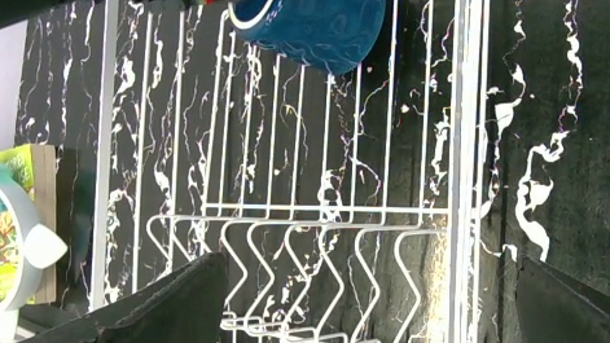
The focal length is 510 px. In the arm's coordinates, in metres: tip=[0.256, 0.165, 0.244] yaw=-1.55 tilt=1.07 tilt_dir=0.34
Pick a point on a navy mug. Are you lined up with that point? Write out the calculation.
Navy mug: pixel (323, 14)
Going straight down, the gripper lands at: (540, 259)
Gap right in the image ~ -0.119 m
Gap up in the image ~ 0.170 m
Image right, in the arm's axes = (cos(yaw), sin(yaw)) = (cos(-1.55), sin(-1.55)) = (0.021, -1.000)
Image up, in the arm's axes = (-sin(yaw), cos(yaw)) = (1.000, 0.021)
Move = gap right * image right + gap up * image up = -0.119 * (0.021, -1.000) + 0.170 * (1.000, 0.021) = (0.168, 0.123) m
New position = tip + move = (0.256, 0.165) + (0.168, 0.123) = (0.424, 0.288) m
Length of the move = sqrt(0.168**2 + 0.123**2) = 0.208 m
Lined up (within 0.02 m)? 0.208 >= 0.02, so no
